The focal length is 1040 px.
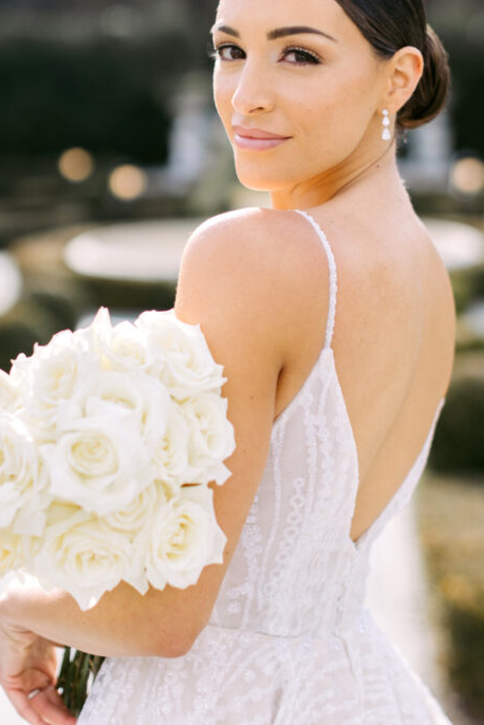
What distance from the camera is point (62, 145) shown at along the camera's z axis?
959 inches

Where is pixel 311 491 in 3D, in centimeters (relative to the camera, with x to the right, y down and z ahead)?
(9, 17, 134)

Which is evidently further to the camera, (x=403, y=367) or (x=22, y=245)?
(x=22, y=245)

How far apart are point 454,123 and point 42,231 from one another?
11.8 meters

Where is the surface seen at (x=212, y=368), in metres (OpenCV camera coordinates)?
(-0.03, 0.01, 1.15)

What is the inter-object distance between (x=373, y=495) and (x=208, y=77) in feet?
80.0

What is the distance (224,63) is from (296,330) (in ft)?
1.45

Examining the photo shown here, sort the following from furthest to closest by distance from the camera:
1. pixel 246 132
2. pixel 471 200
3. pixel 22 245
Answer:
pixel 471 200
pixel 22 245
pixel 246 132

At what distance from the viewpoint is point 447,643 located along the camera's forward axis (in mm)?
3994

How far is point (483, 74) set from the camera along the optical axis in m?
24.3

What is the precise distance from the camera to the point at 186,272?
1.22 m

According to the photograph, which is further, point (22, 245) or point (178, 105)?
point (178, 105)

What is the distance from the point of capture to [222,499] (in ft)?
4.03

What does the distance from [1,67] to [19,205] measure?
7304 millimetres

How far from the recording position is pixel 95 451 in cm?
110

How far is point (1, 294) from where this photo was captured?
1285cm

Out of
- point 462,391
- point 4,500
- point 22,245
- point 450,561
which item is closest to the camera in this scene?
point 4,500

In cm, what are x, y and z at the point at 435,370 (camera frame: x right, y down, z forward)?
(29, 1, 155)

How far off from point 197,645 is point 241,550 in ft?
0.51

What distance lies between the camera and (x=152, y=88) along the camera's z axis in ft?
80.4

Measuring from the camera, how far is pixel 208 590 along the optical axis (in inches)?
49.0

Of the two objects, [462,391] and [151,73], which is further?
[151,73]

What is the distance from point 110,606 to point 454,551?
3282 mm
